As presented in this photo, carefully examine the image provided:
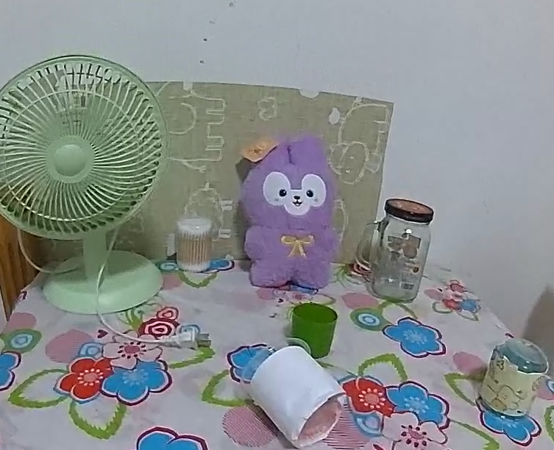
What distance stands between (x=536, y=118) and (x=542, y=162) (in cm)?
9.1

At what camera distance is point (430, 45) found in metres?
0.687

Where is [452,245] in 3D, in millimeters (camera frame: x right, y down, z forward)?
(332, 26, 814)

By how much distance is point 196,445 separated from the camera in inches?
13.92

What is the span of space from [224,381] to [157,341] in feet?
0.330

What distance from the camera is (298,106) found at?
0.687 m

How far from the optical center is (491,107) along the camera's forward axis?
74.0 cm

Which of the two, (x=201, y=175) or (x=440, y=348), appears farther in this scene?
(x=201, y=175)

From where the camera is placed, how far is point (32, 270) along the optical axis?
639mm

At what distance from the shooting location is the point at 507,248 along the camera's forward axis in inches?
33.03

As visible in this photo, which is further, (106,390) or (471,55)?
(471,55)

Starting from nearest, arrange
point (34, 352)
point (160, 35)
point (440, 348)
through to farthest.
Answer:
point (34, 352) < point (440, 348) < point (160, 35)

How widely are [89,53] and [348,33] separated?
0.385 meters

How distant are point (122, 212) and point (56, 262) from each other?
262 millimetres

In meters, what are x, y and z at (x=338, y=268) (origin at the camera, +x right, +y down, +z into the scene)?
(0.102, 0.071, 0.743)

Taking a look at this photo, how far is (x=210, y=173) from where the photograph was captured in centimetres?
69.7

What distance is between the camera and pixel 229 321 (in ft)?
1.821

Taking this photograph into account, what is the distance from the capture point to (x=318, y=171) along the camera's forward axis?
2.201 feet

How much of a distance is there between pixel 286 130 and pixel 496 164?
40.0 centimetres

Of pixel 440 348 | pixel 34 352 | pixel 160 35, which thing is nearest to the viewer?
pixel 34 352

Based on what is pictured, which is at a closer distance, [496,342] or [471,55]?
[496,342]

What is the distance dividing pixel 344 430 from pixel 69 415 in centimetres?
26.4

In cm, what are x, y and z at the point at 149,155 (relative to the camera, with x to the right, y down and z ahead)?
(-13.9, -8.1, 48.8)
